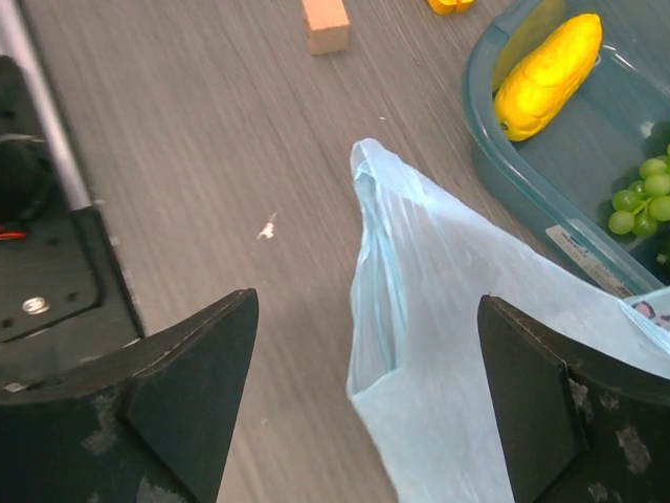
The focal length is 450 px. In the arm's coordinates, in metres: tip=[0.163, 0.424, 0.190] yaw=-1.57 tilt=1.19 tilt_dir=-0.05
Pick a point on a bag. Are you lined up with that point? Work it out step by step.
Bag: at (439, 259)
Going straight down, the gripper lands at: (338, 352)
Error right in the image ≈ 0.046 m
Error up in the image ≈ 0.039 m
Image right, in the arm's axes = (cos(yaw), sin(yaw)) = (cos(-1.57), sin(-1.57)) = (0.001, -1.000)
Image up, in the arm's axes = (-sin(yaw), cos(yaw)) = (1.000, 0.001)
Move = error right × image right + error up × image up = 0.046 × (0.001, -1.000) + 0.039 × (1.000, 0.001) = (0.039, -0.046) m
Goal = tip + move = (0.163, 0.424) + (0.039, -0.046) = (0.202, 0.378) m
Distance to move = √(0.039² + (-0.046)²) = 0.060 m
Lined up (within 0.02 m)? 0.060 ≥ 0.02, so no
